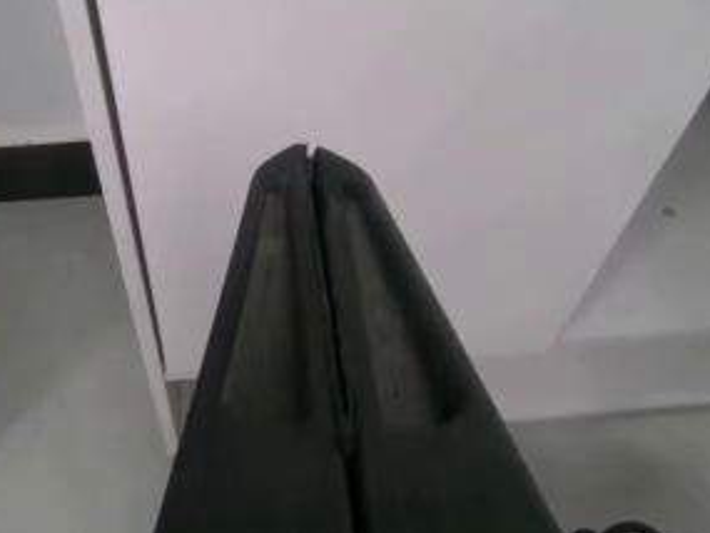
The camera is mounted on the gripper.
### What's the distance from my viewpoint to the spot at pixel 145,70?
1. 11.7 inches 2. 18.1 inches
1

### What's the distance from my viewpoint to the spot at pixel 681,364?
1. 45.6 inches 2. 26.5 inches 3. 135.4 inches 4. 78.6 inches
2

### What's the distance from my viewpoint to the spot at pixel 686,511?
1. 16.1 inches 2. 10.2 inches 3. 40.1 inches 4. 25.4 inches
4

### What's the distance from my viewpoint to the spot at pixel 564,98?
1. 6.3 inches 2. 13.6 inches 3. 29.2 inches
2

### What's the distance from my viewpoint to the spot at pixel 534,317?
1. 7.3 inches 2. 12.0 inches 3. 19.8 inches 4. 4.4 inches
3

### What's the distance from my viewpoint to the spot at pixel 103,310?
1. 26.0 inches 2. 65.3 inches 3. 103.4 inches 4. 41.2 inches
1

